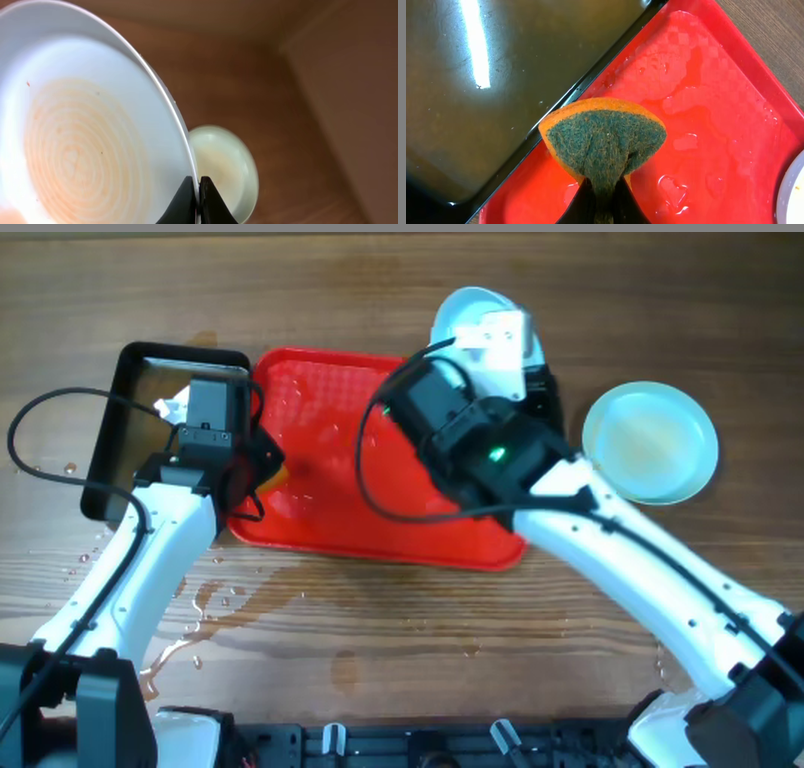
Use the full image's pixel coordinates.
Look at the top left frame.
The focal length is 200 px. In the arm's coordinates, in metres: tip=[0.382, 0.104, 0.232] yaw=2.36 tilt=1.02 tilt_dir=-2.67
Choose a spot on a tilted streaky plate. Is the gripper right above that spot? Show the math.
Tilted streaky plate: at (81, 143)
Where the gripper would land: (118, 210)
Error right in the picture ≈ -0.056 m
Error up in the picture ≈ 0.028 m
Picture right, in the arm's axes = (cos(yaw), sin(yaw)) = (cos(2.36), sin(2.36)) = (-0.710, 0.704)
Picture up, in the arm's axes = (-sin(yaw), cos(yaw)) = (-0.704, -0.710)
Move = error right * picture right + error up * picture up = -0.056 * (-0.710, 0.704) + 0.028 * (-0.704, -0.710) = (0.020, -0.059) m
Target = tip + move = (0.382, 0.104) + (0.020, -0.059) = (0.402, 0.045) m
Distance to move = sqrt(0.020^2 + (-0.059)^2) = 0.062 m
Lined up (within 0.02 m)? 0.062 >= 0.02, so no
